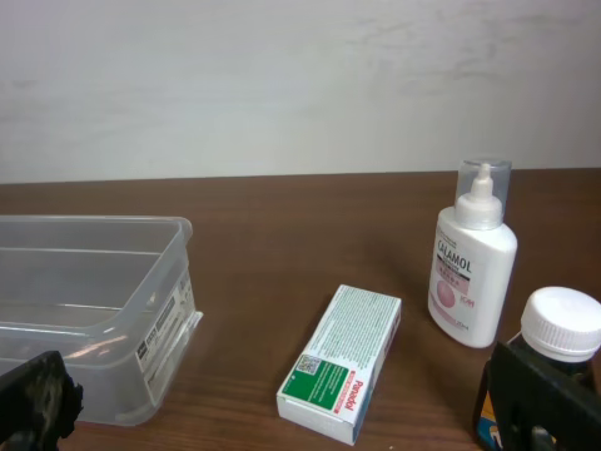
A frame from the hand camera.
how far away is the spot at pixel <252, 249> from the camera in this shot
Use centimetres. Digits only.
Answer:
45.9
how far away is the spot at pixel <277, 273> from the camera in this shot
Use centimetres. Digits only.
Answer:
41.6
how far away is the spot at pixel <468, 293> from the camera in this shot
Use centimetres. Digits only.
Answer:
29.8
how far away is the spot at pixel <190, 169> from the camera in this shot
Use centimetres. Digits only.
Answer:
66.0
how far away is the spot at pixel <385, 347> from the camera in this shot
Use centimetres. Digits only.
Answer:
30.2
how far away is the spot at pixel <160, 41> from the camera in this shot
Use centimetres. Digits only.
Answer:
56.6
